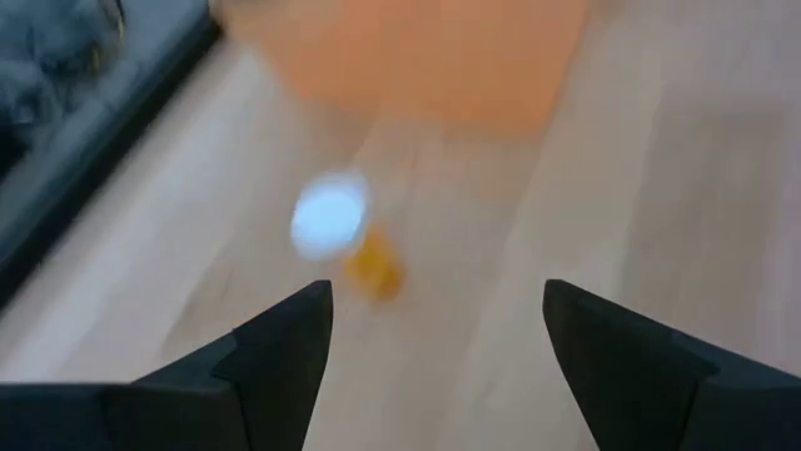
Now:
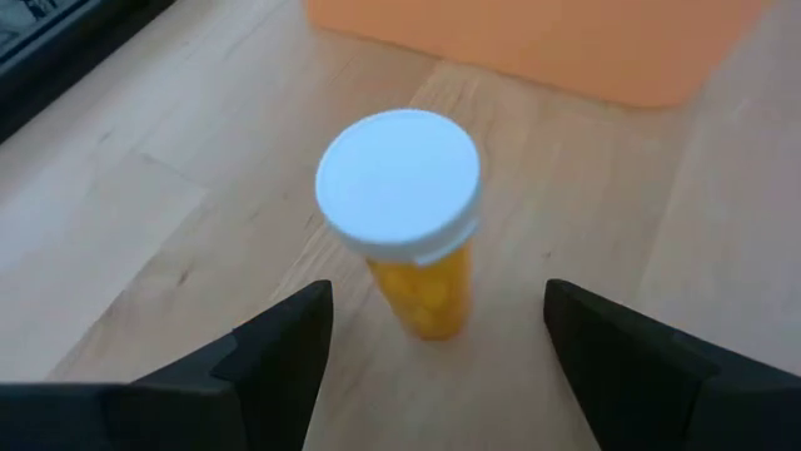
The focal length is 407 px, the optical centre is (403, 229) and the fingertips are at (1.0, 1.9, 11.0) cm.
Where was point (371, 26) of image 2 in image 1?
[328, 96]
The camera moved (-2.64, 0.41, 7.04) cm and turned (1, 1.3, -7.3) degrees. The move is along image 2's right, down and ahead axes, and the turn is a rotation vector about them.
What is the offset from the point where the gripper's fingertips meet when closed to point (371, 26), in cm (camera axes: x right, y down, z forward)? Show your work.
In image 1: (328, 96)
Lens distortion: small
With the camera's turn undone = (328, 96) rotated by (-1, -1.3, 7.3) degrees = (336, 94)
Disparity in y = 94 - 26 = 68 px
Pixels from centre = 94 - 229 = -135 px
Depth = (focal length * move down - pixels from centre * move ahead) / disparity = (407 * 0.41 - (-135) * 7.04) / 68 = (166.87 - (-950.4)) / 68 = 1117.27 / 68 = 16.4 cm
Right of the camera = (x - centre x) * depth / focal length = (371 - 403) * 16.4 / 407 = -1.3 cm
Down from the camera = (y - centre y) * depth / focal length = (26 - 229) * 16.4 / 407 = -8.2 cm
Offset = (right, down, depth) - fingertips = (-1.3, -8.2, 16.4) - (1.0, 1.9, 11.0) = (-2.3, -10.1, 5.4) cm
Is that point where the fingertips would close? no
